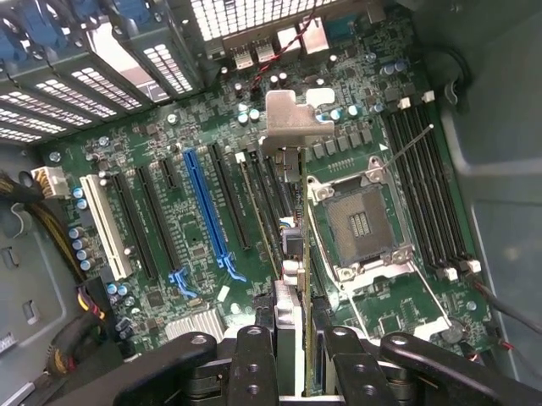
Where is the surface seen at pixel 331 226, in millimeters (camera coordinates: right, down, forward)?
(51, 16, 277)

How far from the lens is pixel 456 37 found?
23.3 centimetres

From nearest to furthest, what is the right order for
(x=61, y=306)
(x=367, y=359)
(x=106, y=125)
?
(x=367, y=359)
(x=61, y=306)
(x=106, y=125)

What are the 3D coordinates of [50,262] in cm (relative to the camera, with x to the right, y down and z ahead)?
(-16.7, 4.2, 25.0)

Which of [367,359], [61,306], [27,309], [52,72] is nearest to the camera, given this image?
[367,359]

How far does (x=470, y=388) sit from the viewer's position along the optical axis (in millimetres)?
82

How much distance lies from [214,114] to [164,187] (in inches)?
2.85

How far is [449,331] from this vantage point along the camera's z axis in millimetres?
283

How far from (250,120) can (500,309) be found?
0.240m

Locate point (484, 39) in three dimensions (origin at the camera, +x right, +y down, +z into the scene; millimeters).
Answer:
(138, -108, 211)

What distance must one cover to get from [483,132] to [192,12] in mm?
214

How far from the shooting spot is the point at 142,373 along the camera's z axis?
0.275 feet

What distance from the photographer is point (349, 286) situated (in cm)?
27.2

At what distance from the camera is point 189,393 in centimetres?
9.6

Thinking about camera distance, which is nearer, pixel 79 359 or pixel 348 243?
pixel 79 359

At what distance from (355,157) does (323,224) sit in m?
0.061

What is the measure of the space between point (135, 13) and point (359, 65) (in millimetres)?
184

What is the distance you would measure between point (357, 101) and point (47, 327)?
28.7cm

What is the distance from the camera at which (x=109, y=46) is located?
16.7 cm

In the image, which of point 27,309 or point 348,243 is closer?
point 27,309

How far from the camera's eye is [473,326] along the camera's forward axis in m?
0.290

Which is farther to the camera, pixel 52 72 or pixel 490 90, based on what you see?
pixel 490 90

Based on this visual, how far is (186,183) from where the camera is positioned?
0.898ft
